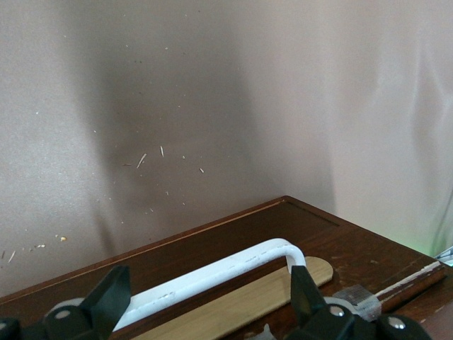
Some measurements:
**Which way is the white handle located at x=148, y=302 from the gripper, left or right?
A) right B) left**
B)

